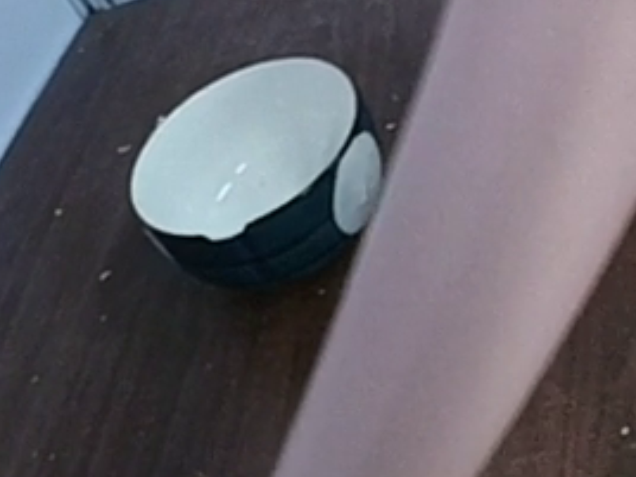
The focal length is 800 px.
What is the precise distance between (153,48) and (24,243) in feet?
0.633

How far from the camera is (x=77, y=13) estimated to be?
72.1cm

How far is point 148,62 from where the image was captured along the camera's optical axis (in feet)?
1.893

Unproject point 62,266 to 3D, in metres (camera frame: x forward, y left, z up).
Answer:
(0.445, 0.147, -0.016)

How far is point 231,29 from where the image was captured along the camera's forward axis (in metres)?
0.557

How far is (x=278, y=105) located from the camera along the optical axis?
0.382 meters

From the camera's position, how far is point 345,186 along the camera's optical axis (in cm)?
31.8

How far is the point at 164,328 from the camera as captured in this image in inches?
14.89

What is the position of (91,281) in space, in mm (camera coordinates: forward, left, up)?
(427, 124, -23)

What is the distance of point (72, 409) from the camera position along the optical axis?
366 mm

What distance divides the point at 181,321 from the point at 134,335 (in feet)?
0.089

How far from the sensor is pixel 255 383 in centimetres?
33.4

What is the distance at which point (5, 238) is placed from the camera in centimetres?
49.5

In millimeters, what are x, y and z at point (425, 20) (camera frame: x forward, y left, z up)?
(468, -67, 131)
